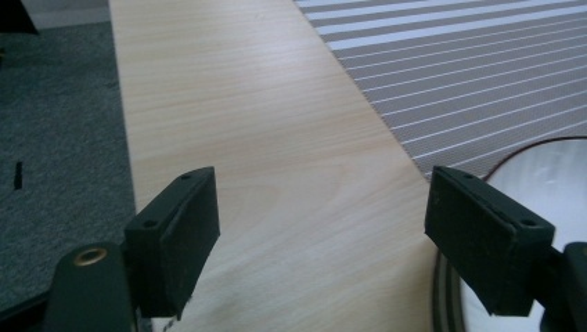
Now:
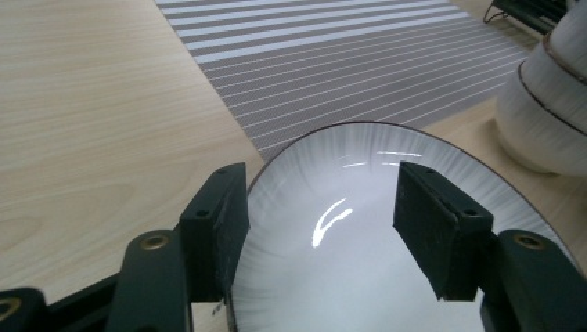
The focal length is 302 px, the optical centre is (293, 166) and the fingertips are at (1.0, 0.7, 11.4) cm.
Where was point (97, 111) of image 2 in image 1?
[233, 97]
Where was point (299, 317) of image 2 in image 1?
out of view
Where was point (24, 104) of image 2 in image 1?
[164, 86]
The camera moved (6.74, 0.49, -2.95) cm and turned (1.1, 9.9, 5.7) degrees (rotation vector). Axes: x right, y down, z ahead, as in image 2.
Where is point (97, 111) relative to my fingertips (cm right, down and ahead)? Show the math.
In image 1: (233, 97)
Lens distortion: small
Corrected for the turn = (233, 97) rotated by (-1.1, -9.9, -5.7) degrees = (170, 109)
Disparity in x = 170 - 97 = 73 px
Pixels from centre = 170 - 293 = -123 px
Depth = (focal length * move right - pixels from centre * move ahead) / disparity = (302 * 6.74 - (-123) * (-2.95)) / 73 = (2035.48 - 362.85) / 73 = 1672.63 / 73 = 22.9 cm
Right of the camera ~ -15.0 cm
Down from the camera ~ -4.2 cm
From the fingertips = (right, down, depth) - fingertips = (-15.0, -4.2, 22.9) - (1.0, 0.7, 11.4) = (-16.0, -4.9, 11.5) cm
Would closing now pinch that exact spot? no
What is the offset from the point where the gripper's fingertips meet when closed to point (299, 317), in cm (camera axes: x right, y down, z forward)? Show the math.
In image 1: out of view, so can't triangulate
Depth ~ 15.2 cm
Right of the camera = (x - centre x) * depth / focal length = (299 - 293) * 15.2 / 302 = 0.3 cm
Down from the camera = (y - centre y) * depth / focal length = (317 - 166) * 15.2 / 302 = 7.6 cm
From the fingertips = (right, down, depth) - fingertips = (0.3, 7.6, 15.2) - (1.0, 0.7, 11.4) = (-0.7, 6.9, 3.8) cm
Would closing now pinch that exact spot? no
